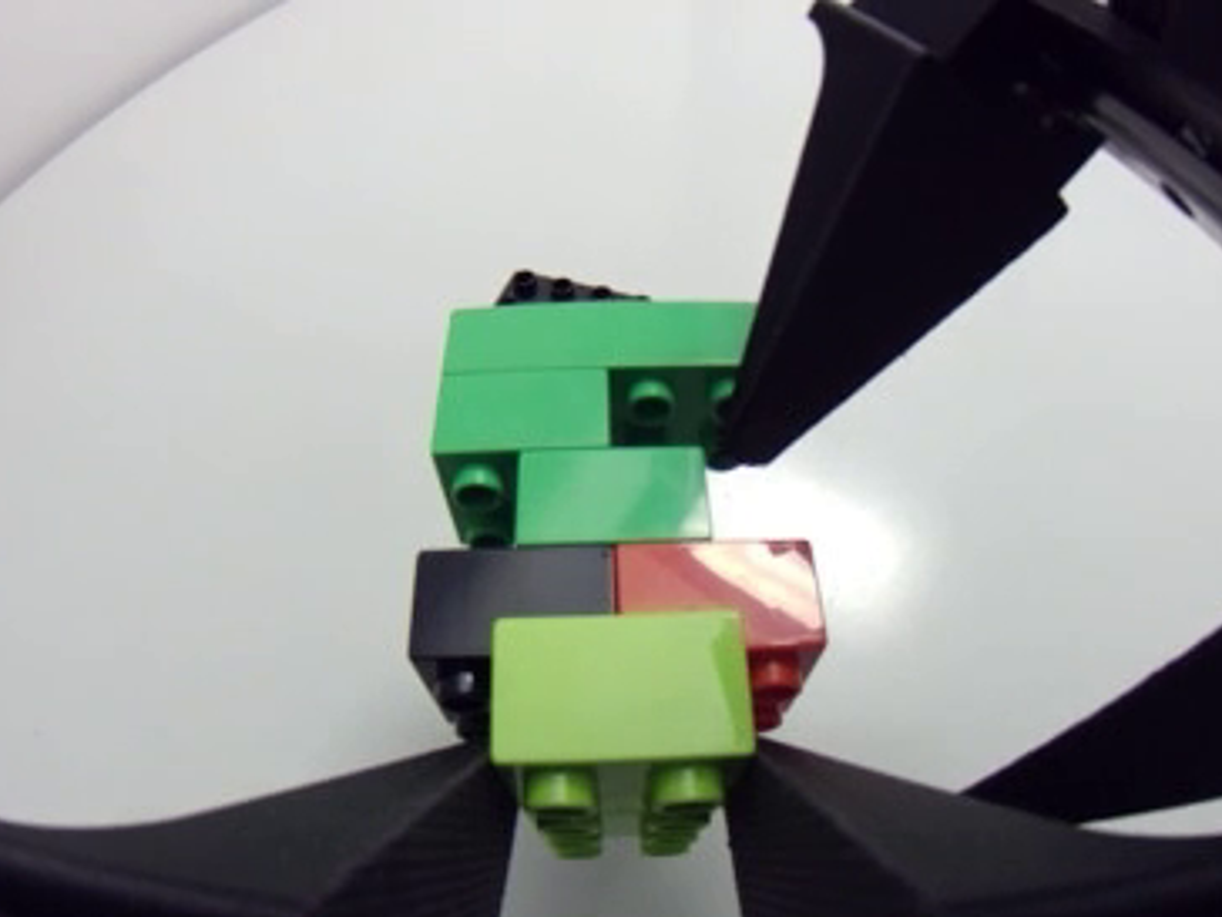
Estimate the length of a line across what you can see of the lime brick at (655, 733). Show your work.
Physical size ≈ 3.1 cm
Opposite edges: (495, 733), (753, 733)
Apparent size = 753 - 495 = 258 px
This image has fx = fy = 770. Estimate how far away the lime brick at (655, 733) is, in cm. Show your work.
Depth = focal length * physical size / apparent size = 770 * 3.1 / 258 = 9.3 cm
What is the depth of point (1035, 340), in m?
0.298
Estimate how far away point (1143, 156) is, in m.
0.080
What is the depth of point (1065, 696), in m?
0.226
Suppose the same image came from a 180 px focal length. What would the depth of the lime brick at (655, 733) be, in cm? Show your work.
Depth = focal length * physical size / apparent size = 180 * 3.1 / 258 = 2.2 cm
